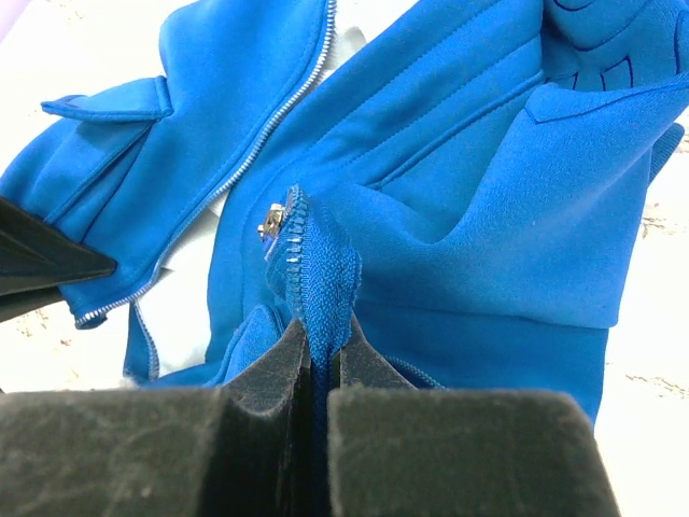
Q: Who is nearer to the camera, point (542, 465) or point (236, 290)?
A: Of point (542, 465) and point (236, 290), nearest the camera position is point (542, 465).
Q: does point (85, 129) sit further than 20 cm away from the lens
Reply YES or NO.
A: YES
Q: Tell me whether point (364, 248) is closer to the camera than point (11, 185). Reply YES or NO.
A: YES
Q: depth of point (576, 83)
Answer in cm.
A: The z-distance from the camera to point (576, 83) is 23.6 cm.
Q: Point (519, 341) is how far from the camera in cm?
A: The camera depth at point (519, 341) is 21.2 cm.
